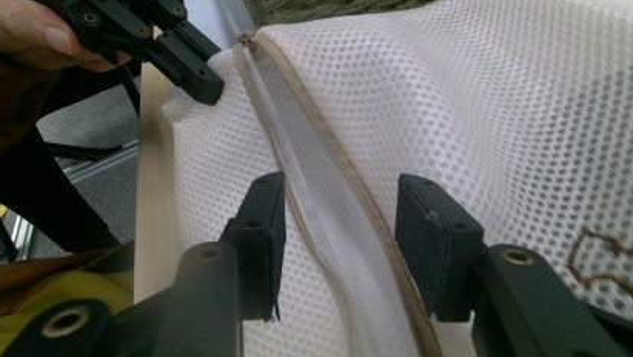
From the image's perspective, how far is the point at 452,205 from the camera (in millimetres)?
78

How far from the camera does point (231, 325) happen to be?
0.053 metres

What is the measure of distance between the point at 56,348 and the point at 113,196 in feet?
4.492

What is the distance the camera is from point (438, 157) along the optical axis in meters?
0.132

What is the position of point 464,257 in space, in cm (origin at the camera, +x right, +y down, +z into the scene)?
(3.0, 1.6, 6.7)

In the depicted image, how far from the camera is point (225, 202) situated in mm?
176

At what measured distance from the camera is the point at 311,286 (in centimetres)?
15.5

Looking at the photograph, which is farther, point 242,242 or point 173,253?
point 173,253

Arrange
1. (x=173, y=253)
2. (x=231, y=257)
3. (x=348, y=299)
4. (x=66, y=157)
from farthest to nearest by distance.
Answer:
(x=66, y=157) > (x=173, y=253) > (x=348, y=299) > (x=231, y=257)

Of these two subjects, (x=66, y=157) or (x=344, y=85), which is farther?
(x=66, y=157)

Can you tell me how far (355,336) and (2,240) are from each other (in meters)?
1.608

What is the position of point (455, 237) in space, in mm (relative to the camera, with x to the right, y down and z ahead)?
(27, 12, 66)

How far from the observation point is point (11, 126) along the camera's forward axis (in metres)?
0.250

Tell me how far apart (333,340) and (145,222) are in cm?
16.6

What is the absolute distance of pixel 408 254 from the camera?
89 millimetres

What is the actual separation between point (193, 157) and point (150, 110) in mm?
156

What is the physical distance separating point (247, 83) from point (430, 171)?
0.100 m

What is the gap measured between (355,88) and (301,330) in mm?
110

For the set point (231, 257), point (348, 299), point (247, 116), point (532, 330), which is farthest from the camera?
point (247, 116)

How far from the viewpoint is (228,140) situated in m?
0.181

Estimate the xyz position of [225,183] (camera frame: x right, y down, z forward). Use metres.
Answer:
(-0.049, 0.003, 0.178)

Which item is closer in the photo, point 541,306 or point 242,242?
point 541,306

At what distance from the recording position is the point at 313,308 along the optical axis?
150 millimetres
